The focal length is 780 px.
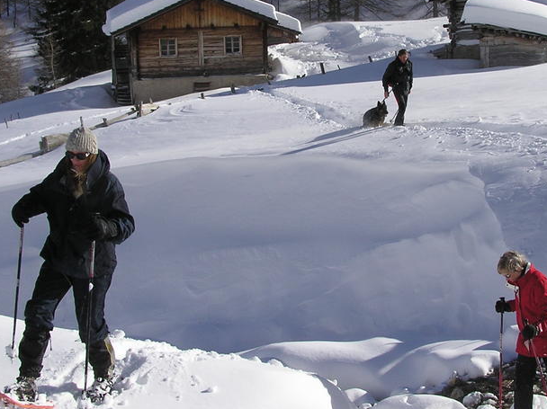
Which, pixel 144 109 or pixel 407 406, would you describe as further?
pixel 144 109

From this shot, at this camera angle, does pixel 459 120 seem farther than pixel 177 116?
No

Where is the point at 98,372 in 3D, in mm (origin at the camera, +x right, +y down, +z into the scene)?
(-1103, 1062, 5160)

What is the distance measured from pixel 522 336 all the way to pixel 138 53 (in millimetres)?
26014

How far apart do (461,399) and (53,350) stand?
3147 mm

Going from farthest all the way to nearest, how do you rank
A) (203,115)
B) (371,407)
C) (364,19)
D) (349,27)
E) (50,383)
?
(364,19) → (349,27) → (203,115) → (371,407) → (50,383)

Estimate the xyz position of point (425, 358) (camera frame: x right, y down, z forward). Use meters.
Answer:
(1.36, 1.37, 7.00)

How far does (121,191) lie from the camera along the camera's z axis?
5.05 m

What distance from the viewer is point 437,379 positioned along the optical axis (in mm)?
6764

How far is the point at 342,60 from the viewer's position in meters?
36.6

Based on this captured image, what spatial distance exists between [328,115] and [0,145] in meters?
9.03

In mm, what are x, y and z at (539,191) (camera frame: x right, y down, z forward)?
(3232, -157, 9282)

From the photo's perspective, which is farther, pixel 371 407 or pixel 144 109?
pixel 144 109

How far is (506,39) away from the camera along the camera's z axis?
24129 mm

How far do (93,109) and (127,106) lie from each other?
1373 mm

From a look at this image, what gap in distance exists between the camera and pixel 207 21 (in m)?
29.8

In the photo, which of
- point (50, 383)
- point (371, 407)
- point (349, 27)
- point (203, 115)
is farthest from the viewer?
point (349, 27)

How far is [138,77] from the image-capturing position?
29.5m

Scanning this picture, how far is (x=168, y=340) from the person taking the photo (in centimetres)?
879

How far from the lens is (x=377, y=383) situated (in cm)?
704

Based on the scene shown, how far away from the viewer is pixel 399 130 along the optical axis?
13.1 metres

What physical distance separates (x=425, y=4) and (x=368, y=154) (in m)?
42.4

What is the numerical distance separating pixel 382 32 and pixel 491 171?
1219 inches
